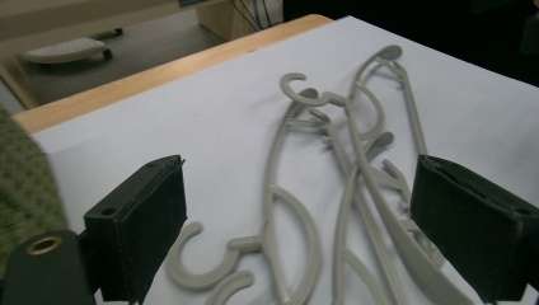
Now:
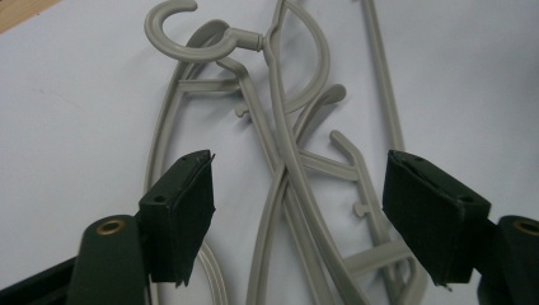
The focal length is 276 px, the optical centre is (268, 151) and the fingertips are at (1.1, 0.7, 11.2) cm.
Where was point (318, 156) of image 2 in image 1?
[378, 170]
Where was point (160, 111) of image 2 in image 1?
[275, 133]
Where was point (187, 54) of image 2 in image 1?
[302, 100]
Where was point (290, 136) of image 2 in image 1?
[362, 152]
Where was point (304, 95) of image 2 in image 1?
[368, 134]
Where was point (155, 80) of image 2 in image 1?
[267, 118]
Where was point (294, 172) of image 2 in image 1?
[366, 171]
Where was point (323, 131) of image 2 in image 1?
[378, 160]
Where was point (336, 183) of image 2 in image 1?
[386, 191]
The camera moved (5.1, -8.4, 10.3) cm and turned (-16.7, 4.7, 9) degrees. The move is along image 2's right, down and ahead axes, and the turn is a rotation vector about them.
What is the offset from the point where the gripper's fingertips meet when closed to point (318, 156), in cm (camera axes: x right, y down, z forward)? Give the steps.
In image 1: (378, 170)
Lens distortion: small
Corrected for the turn = (378, 170) rotated by (16.7, -4.7, -9) degrees = (351, 73)
Parallax in y = 73 - 156 = -83 px
Pixels from centre = 73 - 151 = -78 px
Depth = (focal length × move down - pixels from centre × move ahead) / parallax = (276 × (-8.4) - (-78) × 10.3) / (-83) = (-2318.4 - (-803.4)) / (-83) = -1515 / (-83) = 18.3 cm
Right of the camera = (x - centre x) × depth / focal length = (318 - 268) × 18.3 / 276 = 3.3 cm
Down from the camera = (y - centre y) × depth / focal length = (156 - 151) × 18.3 / 276 = 0.3 cm
Offset = (right, down, depth) - fingertips = (3.3, 0.3, 18.3) - (1.1, 0.7, 11.2) = (2.2, -0.4, 7.1) cm
Would closing now pinch that exact spot? no
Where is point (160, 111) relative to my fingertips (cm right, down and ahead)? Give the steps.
In image 1: (275, 133)
Lens distortion: small
Corrected for the turn = (275, 133) rotated by (16.7, -4.7, -9) degrees = (242, 49)
Parallax in x = 242 - 160 = 82 px
Pixels from centre = 242 - 268 = -26 px
Depth = (focal length × move right - pixels from centre × move ahead) / parallax = (276 × 5.1 - (-26) × 10.3) / 82 = (1407.6 - (-267.8)) / 82 = 1675.4 / 82 = 20.4 cm
Right of the camera = (x - centre x) × depth / focal length = (160 - 268) × 20.4 / 276 = -8.0 cm
Down from the camera = (y - centre y) × depth / focal length = (111 - 151) × 20.4 / 276 = -3.0 cm
Offset = (right, down, depth) - fingertips = (-8.0, -3.0, 20.4) - (1.1, 0.7, 11.2) = (-9.1, -3.7, 9.2) cm
Would closing now pinch that exact spot? no
